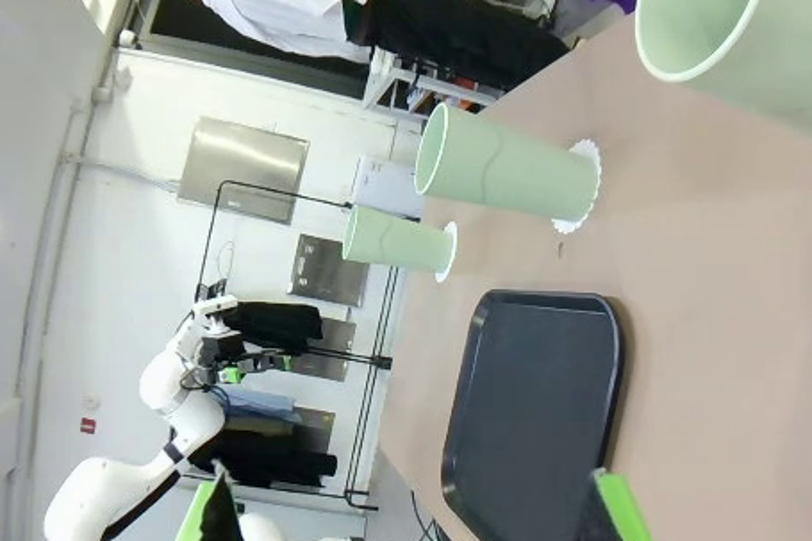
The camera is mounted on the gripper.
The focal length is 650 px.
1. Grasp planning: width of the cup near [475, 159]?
Probably around 2.8 inches.
